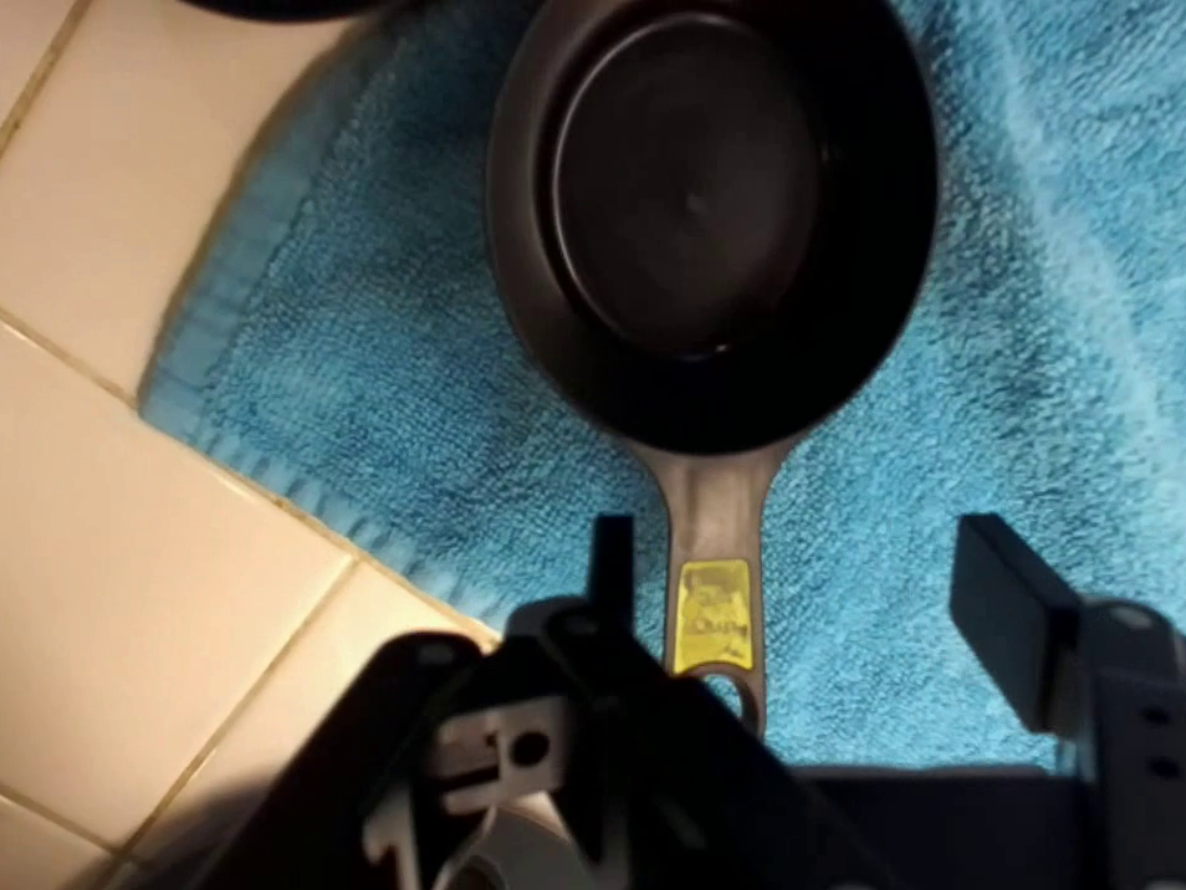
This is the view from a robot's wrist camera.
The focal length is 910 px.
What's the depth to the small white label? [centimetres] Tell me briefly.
This photo doesn't show any small white label.

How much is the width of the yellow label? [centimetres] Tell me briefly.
To fit around the yellow label, the fingers should spread 1.5 centimetres.

